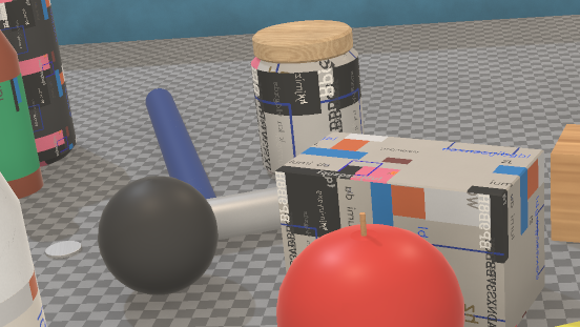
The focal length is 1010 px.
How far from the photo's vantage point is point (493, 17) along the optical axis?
115.4cm

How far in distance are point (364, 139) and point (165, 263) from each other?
12.6 centimetres

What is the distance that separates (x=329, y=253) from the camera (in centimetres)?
42.8

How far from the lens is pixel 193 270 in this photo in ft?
1.813

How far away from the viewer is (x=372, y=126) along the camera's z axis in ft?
2.713

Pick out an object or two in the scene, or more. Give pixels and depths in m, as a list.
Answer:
- jar (304, 86): 0.693 m
- box (434, 203): 0.479 m
- ball (158, 234): 0.538 m

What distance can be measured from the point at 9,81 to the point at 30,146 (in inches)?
2.05

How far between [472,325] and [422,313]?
89mm

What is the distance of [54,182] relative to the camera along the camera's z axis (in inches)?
30.46

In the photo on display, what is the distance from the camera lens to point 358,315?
40.8cm

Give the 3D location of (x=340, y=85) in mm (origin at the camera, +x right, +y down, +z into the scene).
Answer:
(35, -54, 701)

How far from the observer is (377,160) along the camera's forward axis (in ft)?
1.702

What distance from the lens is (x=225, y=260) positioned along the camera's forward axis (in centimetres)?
61.0

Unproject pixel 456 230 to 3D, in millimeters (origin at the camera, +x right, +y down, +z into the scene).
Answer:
(79, 32, 478)
